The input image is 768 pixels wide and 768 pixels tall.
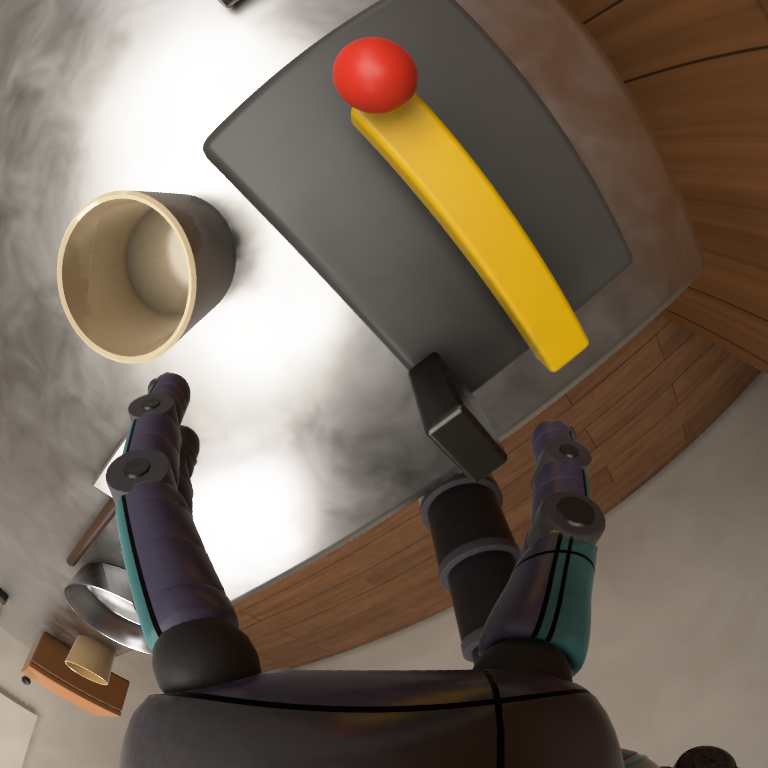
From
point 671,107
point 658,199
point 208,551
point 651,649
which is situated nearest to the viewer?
point 658,199

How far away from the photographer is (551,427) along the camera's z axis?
0.303 ft

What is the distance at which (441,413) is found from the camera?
15.0cm

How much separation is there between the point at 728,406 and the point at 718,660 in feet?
4.031

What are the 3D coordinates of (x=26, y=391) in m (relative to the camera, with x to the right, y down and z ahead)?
(-0.338, 0.007, 0.251)

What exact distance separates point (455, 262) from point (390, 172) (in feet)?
0.176

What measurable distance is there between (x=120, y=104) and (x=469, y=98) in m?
0.227

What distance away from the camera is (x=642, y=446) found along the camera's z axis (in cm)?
143.3

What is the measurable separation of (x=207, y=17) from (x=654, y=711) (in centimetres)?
192.9

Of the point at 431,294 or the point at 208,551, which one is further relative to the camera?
the point at 208,551

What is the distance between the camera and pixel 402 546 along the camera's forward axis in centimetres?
156.2

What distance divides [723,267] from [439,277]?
0.866 m

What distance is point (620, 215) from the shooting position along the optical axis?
0.225 metres

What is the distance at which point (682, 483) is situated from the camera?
138.4 centimetres

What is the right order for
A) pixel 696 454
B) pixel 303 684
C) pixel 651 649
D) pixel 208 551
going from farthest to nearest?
pixel 696 454
pixel 651 649
pixel 208 551
pixel 303 684

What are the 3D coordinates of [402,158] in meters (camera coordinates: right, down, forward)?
(0.007, -0.080, 0.120)

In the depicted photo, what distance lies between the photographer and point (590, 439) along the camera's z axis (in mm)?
1381

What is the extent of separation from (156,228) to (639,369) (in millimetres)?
1547

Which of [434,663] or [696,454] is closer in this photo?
[696,454]

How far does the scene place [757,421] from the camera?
3.998 feet

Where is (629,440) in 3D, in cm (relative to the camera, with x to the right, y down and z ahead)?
(105.7, 24.3, 140.8)

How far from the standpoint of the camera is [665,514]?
4.453 feet
